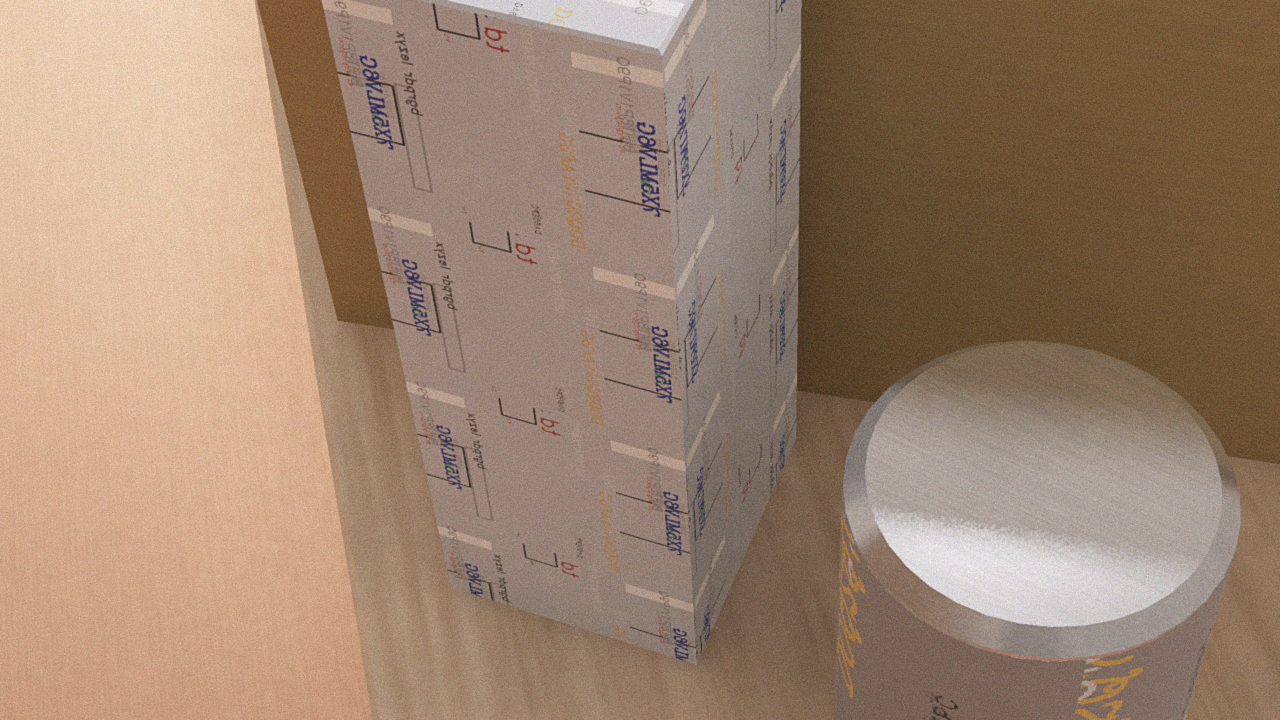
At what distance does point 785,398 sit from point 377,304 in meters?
0.121

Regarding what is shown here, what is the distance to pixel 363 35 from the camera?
36.3 cm

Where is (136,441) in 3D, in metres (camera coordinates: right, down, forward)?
(-0.325, 0.053, 1.311)

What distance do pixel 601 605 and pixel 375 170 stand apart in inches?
5.42

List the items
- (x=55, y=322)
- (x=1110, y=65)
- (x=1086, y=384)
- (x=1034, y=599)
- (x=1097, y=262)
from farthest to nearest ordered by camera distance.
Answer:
1. (x=55, y=322)
2. (x=1097, y=262)
3. (x=1110, y=65)
4. (x=1086, y=384)
5. (x=1034, y=599)

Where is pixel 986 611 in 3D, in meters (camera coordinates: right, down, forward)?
(0.062, 0.045, 0.363)

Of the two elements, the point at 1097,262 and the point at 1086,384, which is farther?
the point at 1097,262

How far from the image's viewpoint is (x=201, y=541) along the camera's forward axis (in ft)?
4.125

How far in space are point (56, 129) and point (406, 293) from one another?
1165 millimetres

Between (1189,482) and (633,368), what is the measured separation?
0.359ft

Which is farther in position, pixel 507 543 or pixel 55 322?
pixel 55 322

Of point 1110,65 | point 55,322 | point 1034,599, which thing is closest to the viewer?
point 1034,599

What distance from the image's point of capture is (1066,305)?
489 millimetres

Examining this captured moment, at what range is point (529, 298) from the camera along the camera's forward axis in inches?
15.83

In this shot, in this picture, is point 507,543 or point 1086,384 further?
point 507,543

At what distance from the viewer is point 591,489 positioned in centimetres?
44.5

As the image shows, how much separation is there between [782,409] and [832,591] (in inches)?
1.82

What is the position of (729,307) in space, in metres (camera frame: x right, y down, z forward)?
(0.019, -0.011, 0.425)

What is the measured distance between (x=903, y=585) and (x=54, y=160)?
4.020ft

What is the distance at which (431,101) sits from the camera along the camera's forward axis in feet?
1.211

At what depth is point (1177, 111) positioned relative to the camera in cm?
43.6

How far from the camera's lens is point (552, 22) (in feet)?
1.128

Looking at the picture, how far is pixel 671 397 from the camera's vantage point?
1.341ft
